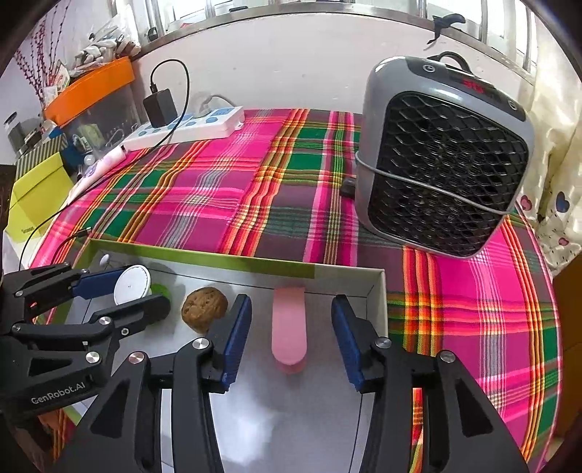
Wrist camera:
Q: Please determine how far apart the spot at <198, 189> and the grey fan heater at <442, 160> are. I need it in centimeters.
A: 22
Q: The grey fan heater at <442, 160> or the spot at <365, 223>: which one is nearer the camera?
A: grey fan heater at <442, 160>
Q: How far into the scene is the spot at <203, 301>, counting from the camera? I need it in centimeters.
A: 12
